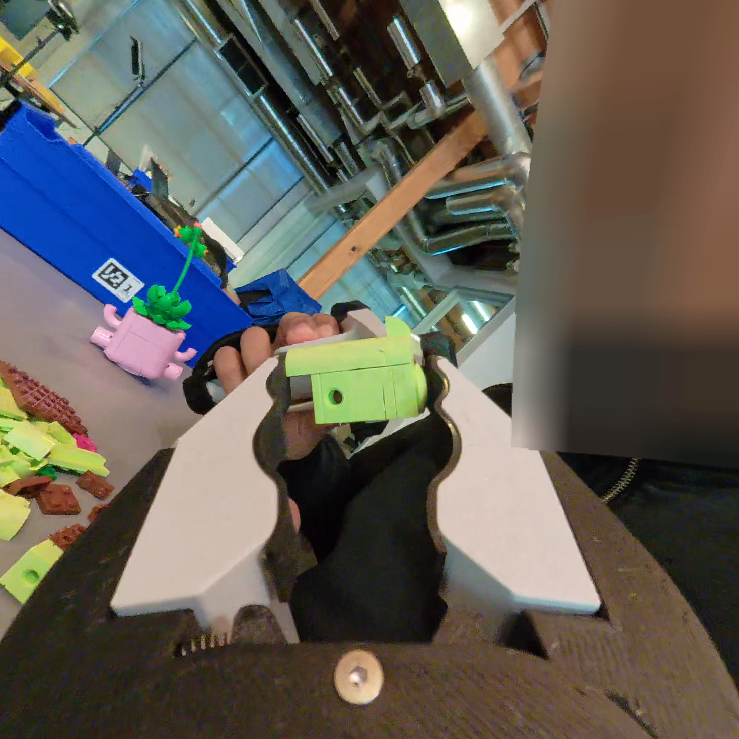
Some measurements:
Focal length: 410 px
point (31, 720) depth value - 4.6 centimeters.
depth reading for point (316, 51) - 403.7 centimeters.
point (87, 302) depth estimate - 41.9 centimeters.
